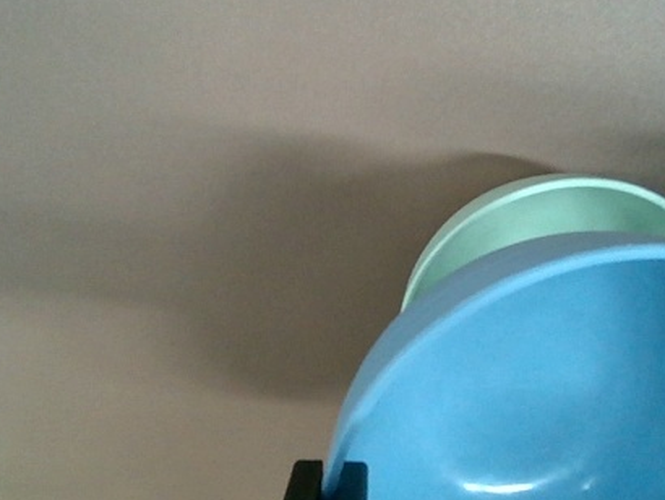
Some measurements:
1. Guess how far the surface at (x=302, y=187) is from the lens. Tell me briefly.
The depth at the surface at (x=302, y=187) is 0.283 m.
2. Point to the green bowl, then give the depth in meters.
(x=542, y=211), 0.248 m
